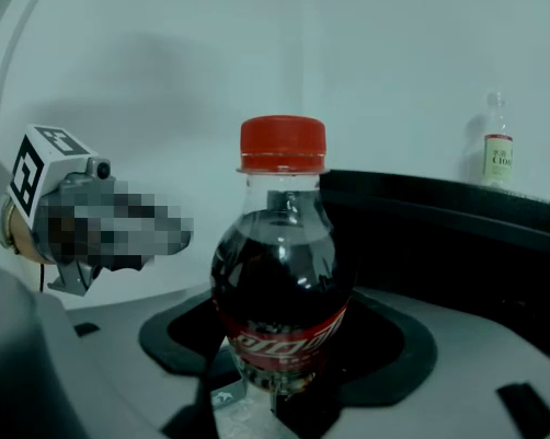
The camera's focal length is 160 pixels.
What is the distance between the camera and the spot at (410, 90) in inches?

10.8 in

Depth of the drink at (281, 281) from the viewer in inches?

1.9 in

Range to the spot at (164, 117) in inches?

13.9 in

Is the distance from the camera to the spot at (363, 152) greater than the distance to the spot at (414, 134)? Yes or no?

yes

